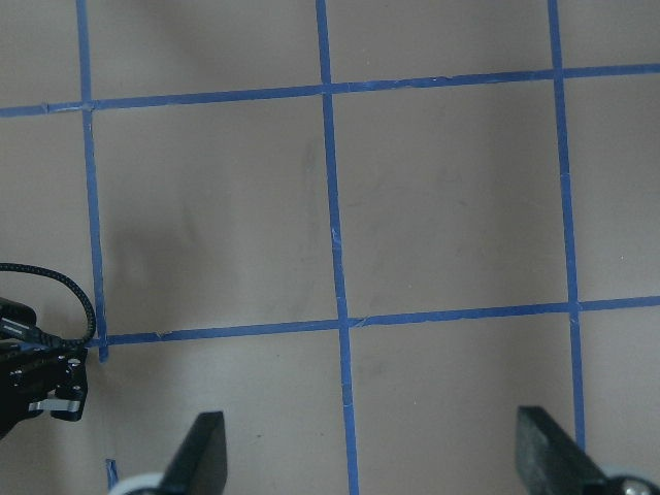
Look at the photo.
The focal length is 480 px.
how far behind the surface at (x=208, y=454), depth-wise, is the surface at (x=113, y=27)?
358 mm
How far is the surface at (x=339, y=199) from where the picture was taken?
489 mm
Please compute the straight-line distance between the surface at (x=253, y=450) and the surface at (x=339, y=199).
272 mm
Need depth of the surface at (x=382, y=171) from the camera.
489 mm
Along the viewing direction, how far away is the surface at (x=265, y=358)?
491 mm
